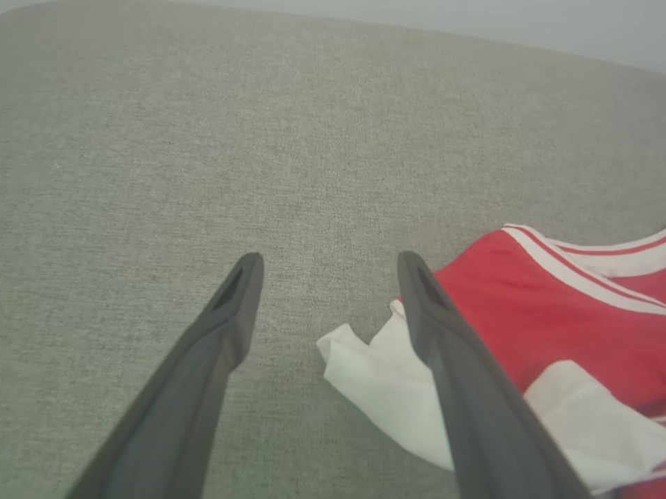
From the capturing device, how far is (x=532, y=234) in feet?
0.637

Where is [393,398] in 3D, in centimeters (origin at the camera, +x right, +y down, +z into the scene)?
(2.5, 6.4, 14.6)

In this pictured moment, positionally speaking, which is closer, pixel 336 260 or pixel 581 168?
pixel 336 260

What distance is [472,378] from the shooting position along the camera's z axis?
66 millimetres

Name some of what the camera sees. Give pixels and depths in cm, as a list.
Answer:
- garment (595, 319): 17.3 cm

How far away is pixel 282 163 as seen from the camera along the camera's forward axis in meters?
0.222

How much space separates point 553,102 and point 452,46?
11.6 cm

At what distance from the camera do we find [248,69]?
27.6cm

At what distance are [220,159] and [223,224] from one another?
0.168 feet

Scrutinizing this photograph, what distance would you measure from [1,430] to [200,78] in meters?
0.248

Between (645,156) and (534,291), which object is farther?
(645,156)

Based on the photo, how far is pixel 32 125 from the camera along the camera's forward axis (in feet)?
0.747

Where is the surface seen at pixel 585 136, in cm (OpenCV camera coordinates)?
(20.9, -9.4, 26.9)

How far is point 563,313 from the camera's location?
0.175 m

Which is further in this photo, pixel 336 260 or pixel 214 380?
pixel 336 260

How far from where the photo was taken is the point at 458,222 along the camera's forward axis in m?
0.211

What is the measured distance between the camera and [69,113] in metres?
0.236

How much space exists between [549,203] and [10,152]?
1.175 ft
